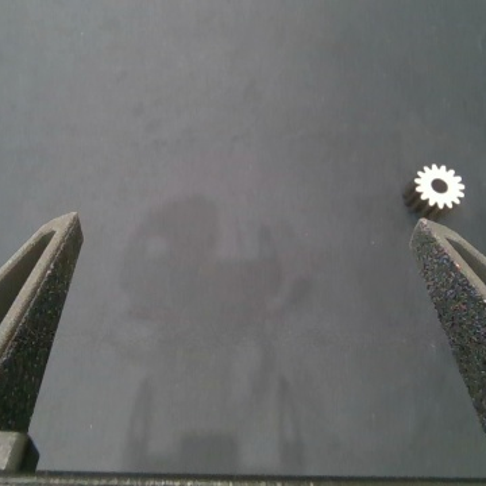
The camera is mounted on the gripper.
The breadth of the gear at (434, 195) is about 3.8 cm.
